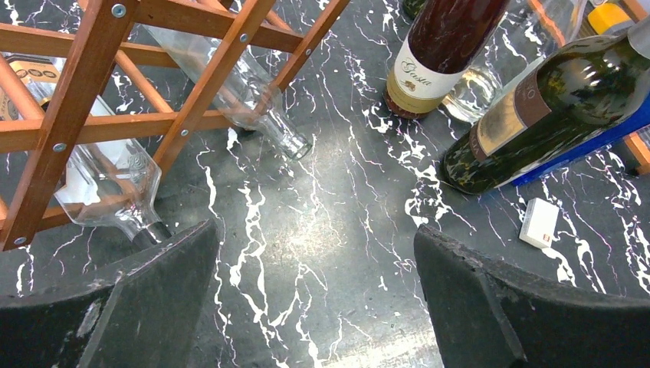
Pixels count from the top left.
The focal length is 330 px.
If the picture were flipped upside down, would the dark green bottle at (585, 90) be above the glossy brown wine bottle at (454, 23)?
yes
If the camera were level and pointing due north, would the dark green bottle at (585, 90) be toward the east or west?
east
